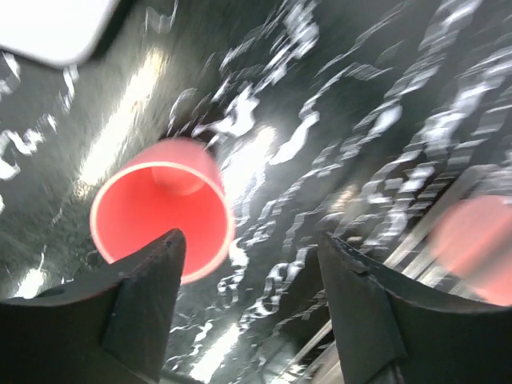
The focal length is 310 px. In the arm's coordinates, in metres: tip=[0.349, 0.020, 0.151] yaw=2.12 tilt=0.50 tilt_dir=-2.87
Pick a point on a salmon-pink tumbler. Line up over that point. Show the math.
Salmon-pink tumbler: at (168, 190)
Spot straight below the gripper: (232, 157)
Offset right in the picture ≈ -0.057 m
Offset up in the picture ≈ -0.027 m
Picture right, in the arm's axes = (cos(yaw), sin(yaw)) = (cos(2.12), sin(2.12)) = (-0.522, 0.853)
Picture up, in the arm's axes = (-sin(yaw), cos(yaw)) = (-0.853, -0.522)
Move = offset right × picture right + offset up × picture up = -0.057 × (-0.522, 0.853) + (-0.027) × (-0.853, -0.522) = (0.053, -0.035) m
New position = tip + move = (0.349, 0.020) + (0.053, -0.035) = (0.402, -0.015) m
Distance to move = √(0.053² + (-0.035)²) = 0.064 m
Lined up before moving (within 0.02 m)? 0.064 ≥ 0.02, so no
